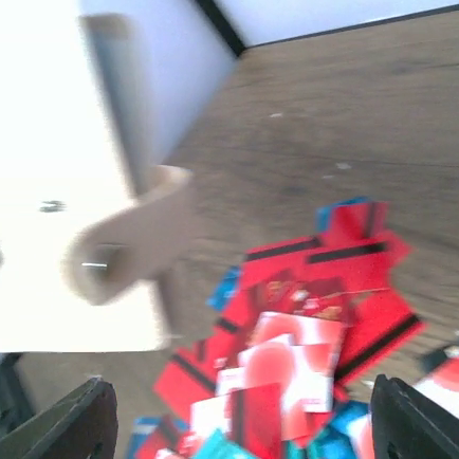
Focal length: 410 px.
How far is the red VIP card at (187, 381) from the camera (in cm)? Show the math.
True size ≈ 5.5 cm
Edges: (169, 405), (202, 364)
Size in pixels = sqrt((202 - 169)^2 + (405 - 364)^2) = 53 px
Distance = focal length * true size / size in pixels = 410 * 5.5 / 53 = 42.5 cm
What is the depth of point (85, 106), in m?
0.105
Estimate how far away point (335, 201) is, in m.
0.439
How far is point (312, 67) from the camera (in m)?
0.614
